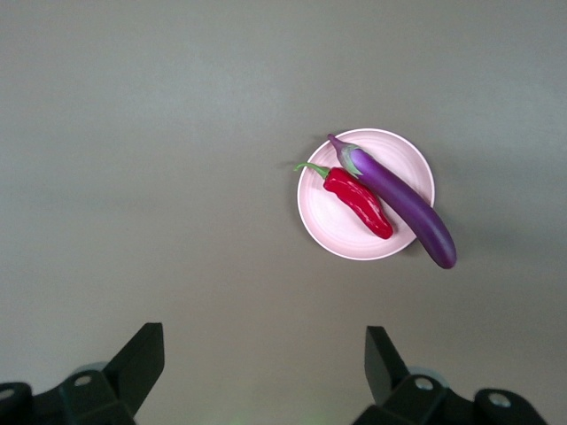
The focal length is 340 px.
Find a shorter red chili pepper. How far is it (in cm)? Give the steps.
Pixel: (341, 183)
Opposite edges: (313, 164), (393, 228)
Size in pixels = sqrt((393 - 313)^2 + (228 - 164)^2) = 102 px
Physical size: about 15.3 cm
Depth = focal length * physical size / size in pixels = 340 * 15.3 / 102 = 51.0 cm
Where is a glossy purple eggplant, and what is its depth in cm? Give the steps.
Pixel: (422, 219)
Opposite edges: (343, 141), (456, 258)
Size in pixels = sqrt((456 - 343)^2 + (258 - 141)^2) = 163 px
Physical size: about 22.2 cm
Depth = focal length * physical size / size in pixels = 340 * 22.2 / 163 = 46.3 cm
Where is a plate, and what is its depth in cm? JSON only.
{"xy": [331, 223], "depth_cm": 54.0}
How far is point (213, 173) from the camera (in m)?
0.553
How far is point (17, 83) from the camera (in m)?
0.553
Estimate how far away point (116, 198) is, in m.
0.584
